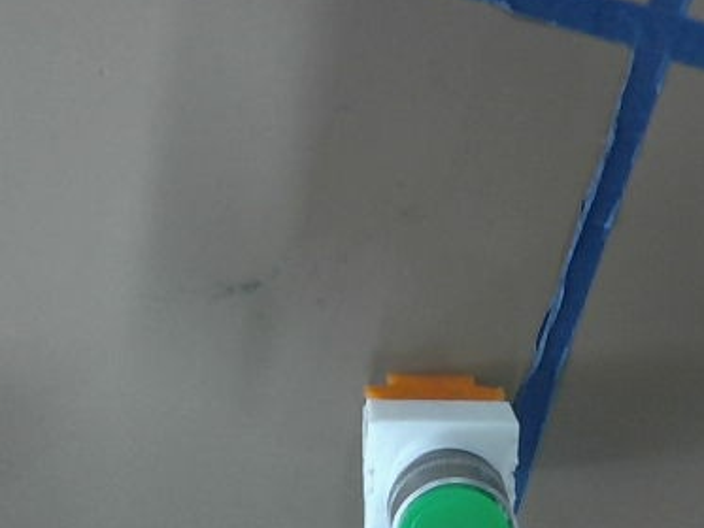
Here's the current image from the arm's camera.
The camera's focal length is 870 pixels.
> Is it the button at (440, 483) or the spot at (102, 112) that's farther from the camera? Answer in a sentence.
Of the pair the button at (440, 483) and the spot at (102, 112), the one farther out is the spot at (102, 112).
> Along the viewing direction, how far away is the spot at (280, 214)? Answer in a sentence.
The spot at (280, 214) has a depth from the camera of 22.8 cm.
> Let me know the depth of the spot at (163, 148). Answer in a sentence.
Relative to the camera, the spot at (163, 148) sits at a depth of 22.4 cm.
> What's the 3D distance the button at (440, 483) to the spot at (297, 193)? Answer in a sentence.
The estimated distance from the spot at (297, 193) to the button at (440, 483) is 8.5 cm.
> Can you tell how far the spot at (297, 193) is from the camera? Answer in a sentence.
From the lens, the spot at (297, 193) is about 22.7 cm away.
